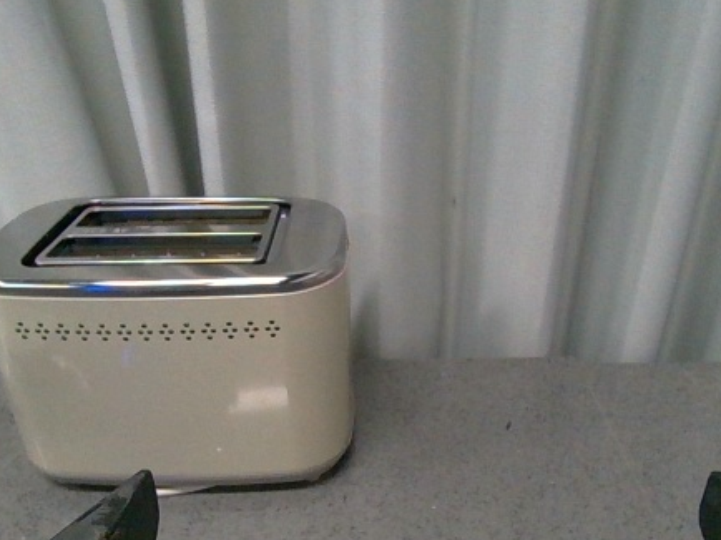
I'm aiming for the toaster at (170,351): left or right from here? left
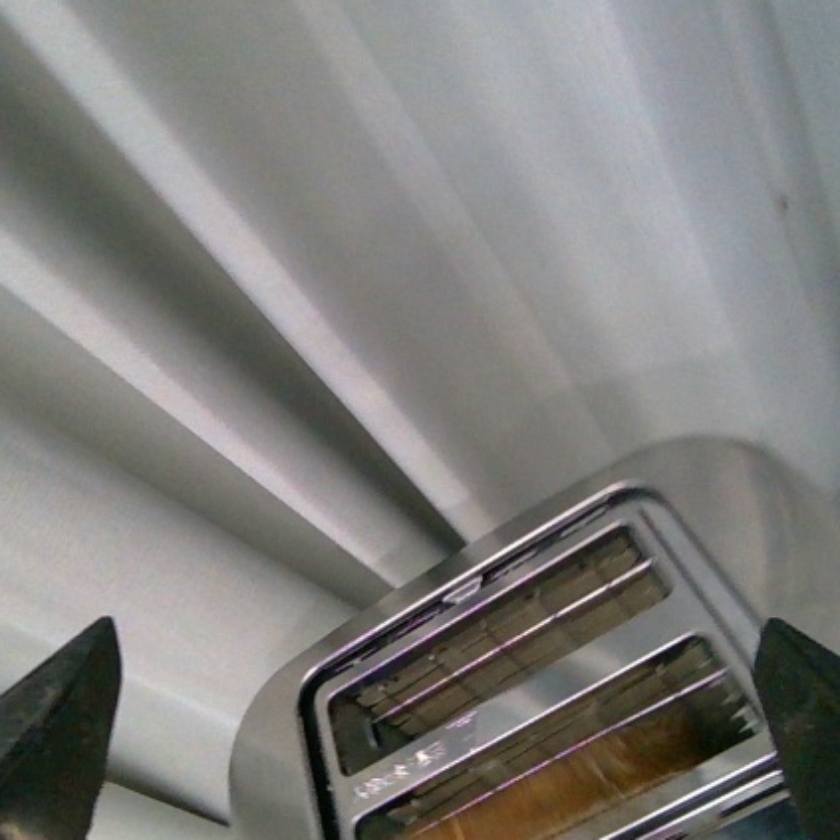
I'm aiming for the bread at (557,811): left or right from here? right
